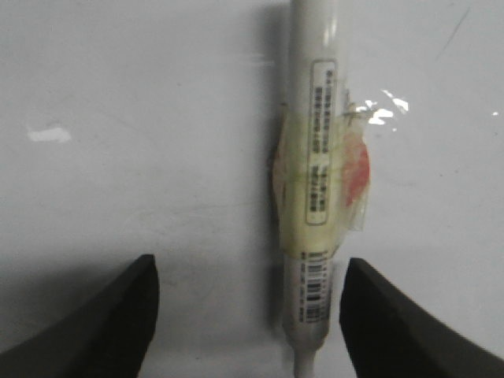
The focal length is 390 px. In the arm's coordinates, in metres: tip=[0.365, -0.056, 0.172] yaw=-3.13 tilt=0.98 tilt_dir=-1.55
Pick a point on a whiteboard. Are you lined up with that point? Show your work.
Whiteboard: at (118, 118)
Going straight down, the gripper lands at: (250, 309)
Error right in the picture ≈ -0.042 m
Error up in the picture ≈ 0.042 m
Picture right, in the arm's axes = (cos(yaw), sin(yaw)) = (cos(-3.13), sin(-3.13)) = (-1.000, -0.012)
Picture up, in the arm's axes = (-sin(yaw), cos(yaw)) = (0.012, -1.000)
Move = error right × picture right + error up × picture up = -0.042 × (-1.000, -0.012) + 0.042 × (0.012, -1.000) = (0.043, -0.041) m
New position = tip + move = (0.365, -0.056) + (0.043, -0.041) = (0.408, -0.097) m
Distance to move = √(0.043² + (-0.041)²) = 0.059 m
Lined up (within 0.02 m)? 0.059 ≥ 0.02, so no
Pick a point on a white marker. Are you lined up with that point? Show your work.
White marker: at (315, 157)
Going straight down, the gripper lands at: (250, 309)
Error right in the picture ≈ 0.016 m
Error up in the picture ≈ 0.021 m
Picture right, in the arm's axes = (cos(yaw), sin(yaw)) = (cos(-3.13), sin(-3.13)) = (-1.000, -0.012)
Picture up, in the arm's axes = (-sin(yaw), cos(yaw)) = (0.012, -1.000)
Move = error right × picture right + error up × picture up = 0.016 × (-1.000, -0.012) + 0.021 × (0.012, -1.000) = (-0.016, -0.021) m
New position = tip + move = (0.365, -0.056) + (-0.016, -0.021) = (0.349, -0.077) m
Distance to move = √((-0.016)² + (-0.021)²) = 0.026 m
Lined up (within 0.02 m)? 0.026 ≥ 0.02, so no
